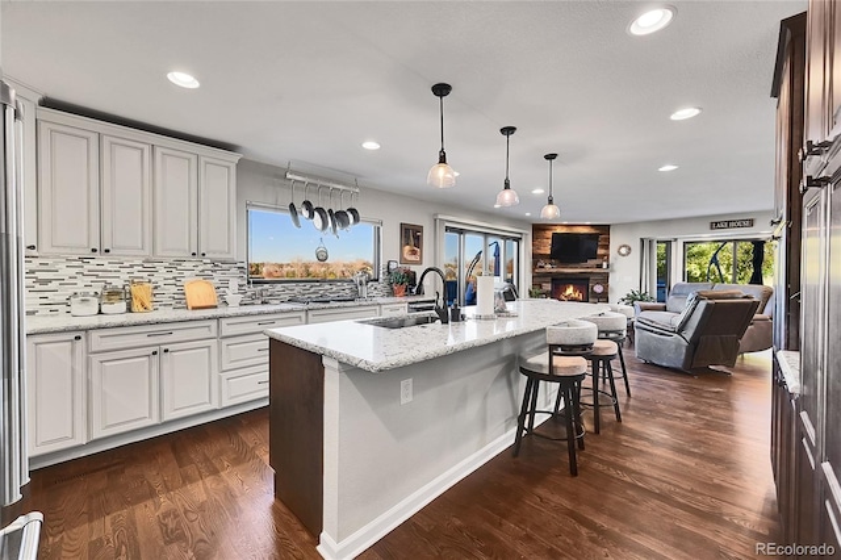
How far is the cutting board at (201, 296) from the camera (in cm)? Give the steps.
Edge pixels: (184, 293), (217, 294)
Physical span ≈ 29.6 cm
Apparent span = √((217 − 184)² + (294 − 293)²) = 33 px
Focal length ≈ 370 px
Distance from the camera = focal length × physical span / apparent span = 370 × 29.6 / 33 = 331.9 cm
